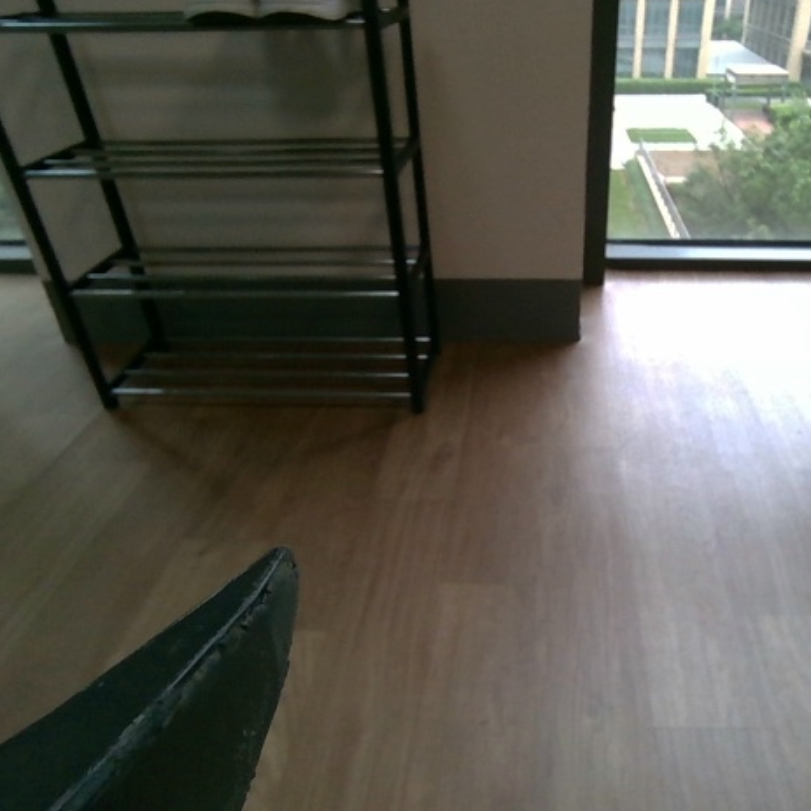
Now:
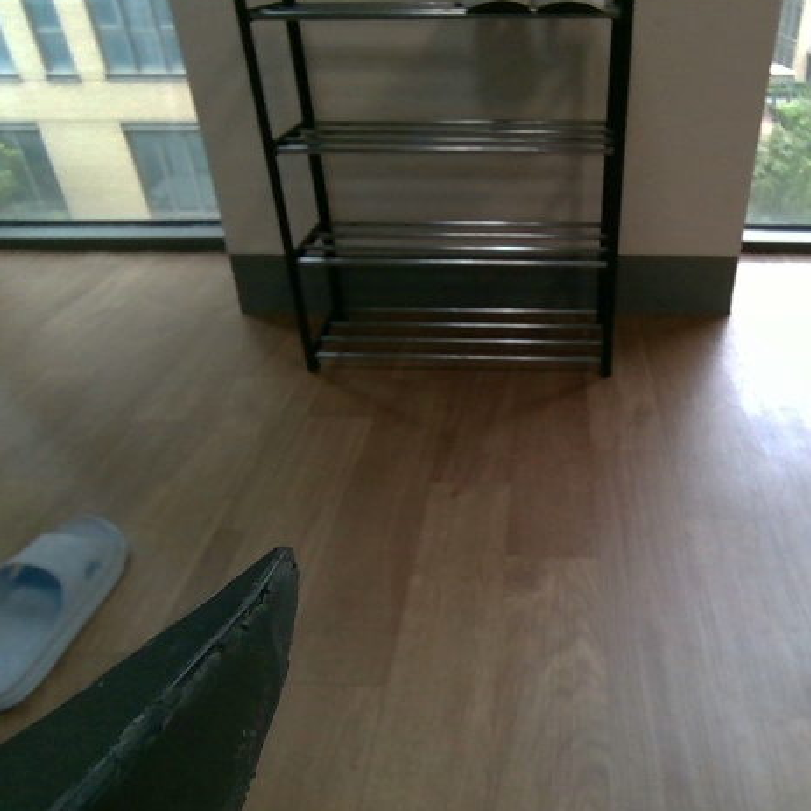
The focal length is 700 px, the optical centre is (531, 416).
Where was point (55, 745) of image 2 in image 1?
on the gripper
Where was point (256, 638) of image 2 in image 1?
on the gripper
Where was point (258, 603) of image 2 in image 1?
on the gripper
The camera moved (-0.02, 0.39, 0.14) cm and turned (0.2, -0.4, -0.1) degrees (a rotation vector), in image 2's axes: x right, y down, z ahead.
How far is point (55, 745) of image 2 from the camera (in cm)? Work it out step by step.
Same point in image 1: it moves with the camera, so can't triangulate
Depth by eye ≈ 6.2 cm
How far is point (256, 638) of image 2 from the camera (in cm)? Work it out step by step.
Same point in image 1: it moves with the camera, so can't triangulate
Depth by eye ≈ 8.4 cm
